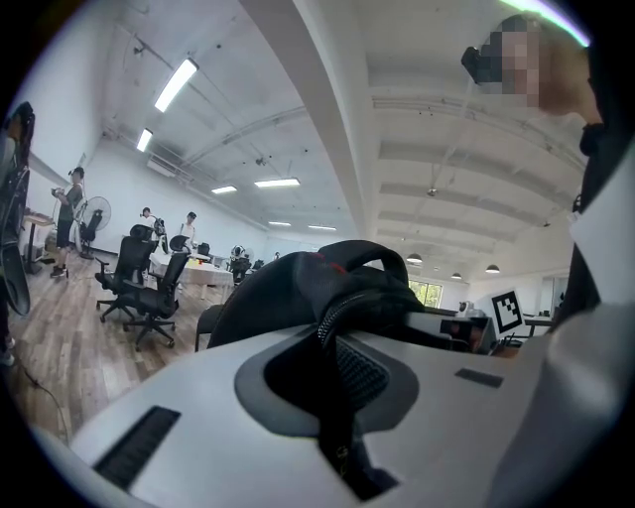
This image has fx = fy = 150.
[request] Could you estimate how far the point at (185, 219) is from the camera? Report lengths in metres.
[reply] 4.09
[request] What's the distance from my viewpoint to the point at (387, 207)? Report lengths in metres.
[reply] 4.76
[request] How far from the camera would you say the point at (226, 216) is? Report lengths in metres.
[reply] 5.61
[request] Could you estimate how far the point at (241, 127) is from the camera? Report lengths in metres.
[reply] 2.24
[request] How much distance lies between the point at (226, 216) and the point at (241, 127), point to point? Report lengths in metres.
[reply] 4.21
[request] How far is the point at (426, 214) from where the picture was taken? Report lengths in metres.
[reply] 4.46
